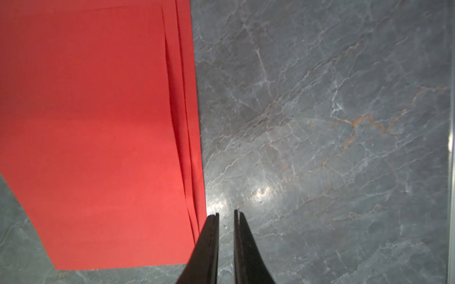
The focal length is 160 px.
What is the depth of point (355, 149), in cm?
13.4
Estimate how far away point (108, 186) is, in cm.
14.1
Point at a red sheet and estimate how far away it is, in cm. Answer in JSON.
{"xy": [89, 170], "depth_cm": 13.7}
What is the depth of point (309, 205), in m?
0.148
